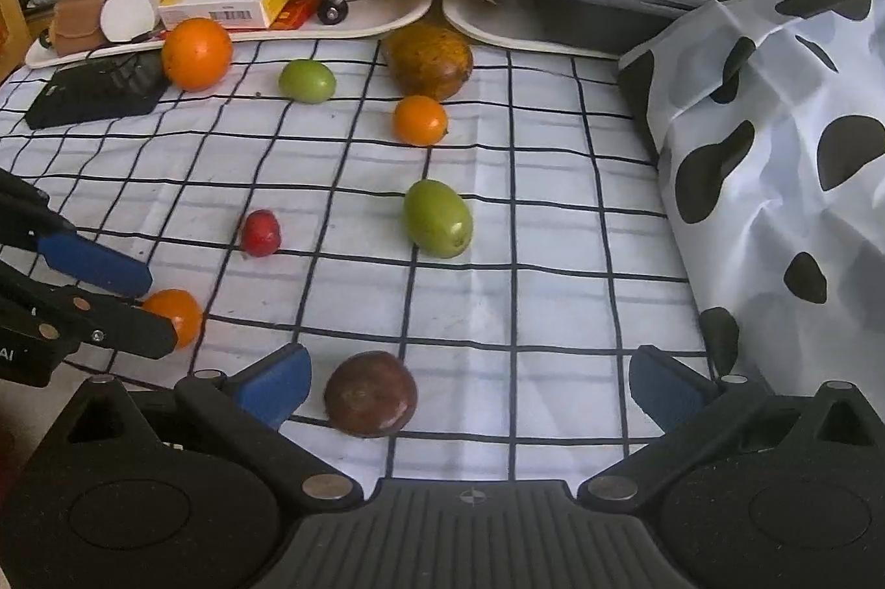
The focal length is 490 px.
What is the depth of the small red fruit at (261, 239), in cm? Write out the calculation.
Actual size ≈ 2.2 cm
Opposite edges: (261, 209), (261, 257)
Apparent size = 257 − 209 = 48 px
Distance = focal length × actual size / apparent size = 490 × 2.2 / 48 = 22.5 cm
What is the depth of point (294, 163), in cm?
25.6
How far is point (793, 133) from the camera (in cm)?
20.3
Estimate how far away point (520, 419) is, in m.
0.18
